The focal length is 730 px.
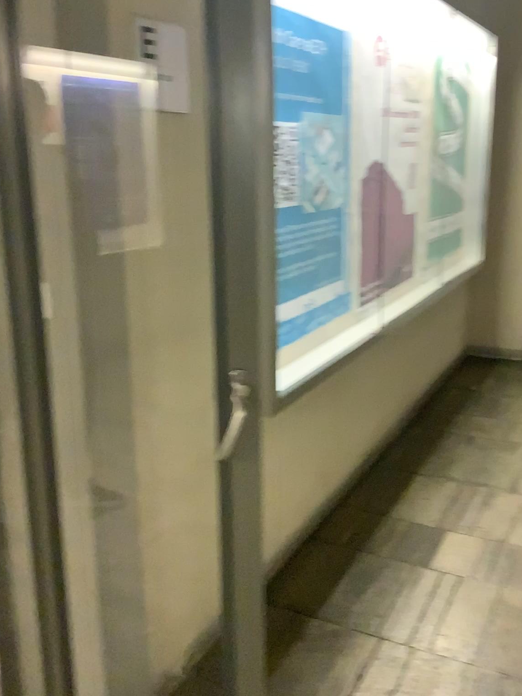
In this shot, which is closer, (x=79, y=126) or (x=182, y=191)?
(x=182, y=191)

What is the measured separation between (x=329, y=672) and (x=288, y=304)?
1.12 metres

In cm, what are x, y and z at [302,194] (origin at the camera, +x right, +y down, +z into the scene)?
(14, -51, 241)

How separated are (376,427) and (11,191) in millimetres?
2533

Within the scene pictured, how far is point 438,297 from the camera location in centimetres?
419

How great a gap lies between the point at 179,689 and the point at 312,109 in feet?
5.81

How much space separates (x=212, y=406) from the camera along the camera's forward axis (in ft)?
5.10

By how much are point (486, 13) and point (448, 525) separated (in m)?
3.37

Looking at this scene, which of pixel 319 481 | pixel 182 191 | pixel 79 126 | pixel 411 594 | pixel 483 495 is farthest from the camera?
pixel 483 495

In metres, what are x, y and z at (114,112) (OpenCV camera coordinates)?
(-0.27, -0.43, 1.33)

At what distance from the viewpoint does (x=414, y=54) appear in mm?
3232

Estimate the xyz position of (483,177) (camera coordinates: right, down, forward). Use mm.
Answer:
(1456, -1116, 4688)

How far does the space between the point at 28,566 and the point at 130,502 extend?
15.6 inches

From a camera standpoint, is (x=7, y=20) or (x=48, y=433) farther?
(x=48, y=433)

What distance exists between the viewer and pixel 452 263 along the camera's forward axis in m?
4.17

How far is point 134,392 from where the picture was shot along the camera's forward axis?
67.6 inches

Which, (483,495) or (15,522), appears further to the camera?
(483,495)

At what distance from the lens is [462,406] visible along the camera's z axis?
14.2 feet

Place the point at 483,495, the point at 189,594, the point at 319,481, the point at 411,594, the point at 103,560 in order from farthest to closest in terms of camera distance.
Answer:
the point at 483,495, the point at 319,481, the point at 411,594, the point at 189,594, the point at 103,560

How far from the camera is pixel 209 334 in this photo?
62.5 inches

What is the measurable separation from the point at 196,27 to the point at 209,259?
42 cm

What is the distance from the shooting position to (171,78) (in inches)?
50.7

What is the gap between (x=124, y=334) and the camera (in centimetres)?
168
